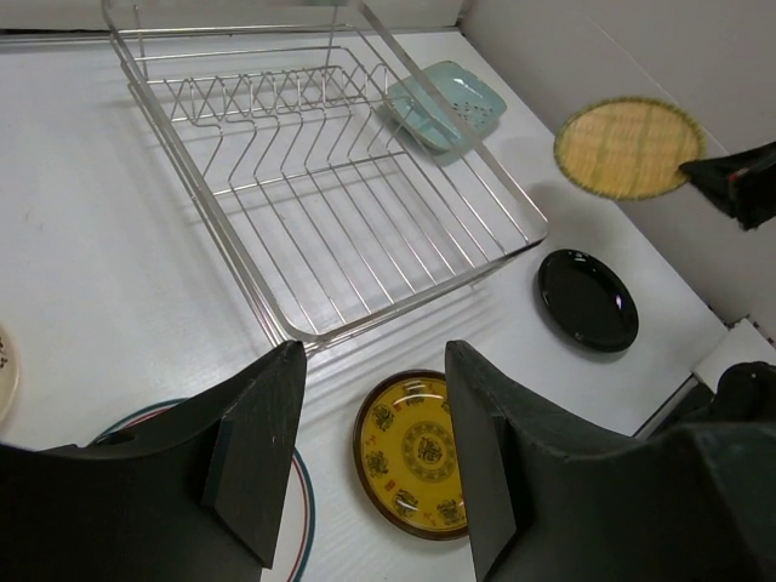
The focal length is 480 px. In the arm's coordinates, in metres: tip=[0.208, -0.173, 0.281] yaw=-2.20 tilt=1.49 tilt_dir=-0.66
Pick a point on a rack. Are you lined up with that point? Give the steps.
Rack: pixel (343, 224)
Spot straight below the gripper: (266, 506)
Error right in the image ~ 0.044 m
Error up in the image ~ 0.302 m
Image right, in the arm's axes = (cos(yaw), sin(yaw)) = (cos(-2.20), sin(-2.20)) = (-0.589, -0.808)
Image up, in the arm's axes = (-sin(yaw), cos(yaw)) = (0.808, -0.589)
Move = error right * image right + error up * image up = 0.044 * (-0.589, -0.808) + 0.302 * (0.808, -0.589) = (0.218, -0.213) m
New position = tip + move = (0.208, -0.173) + (0.218, -0.213) = (0.426, -0.386) m
Length of the move = sqrt(0.218**2 + (-0.213)**2) = 0.305 m
Lined up (within 0.02 m)? 0.305 >= 0.02, so no
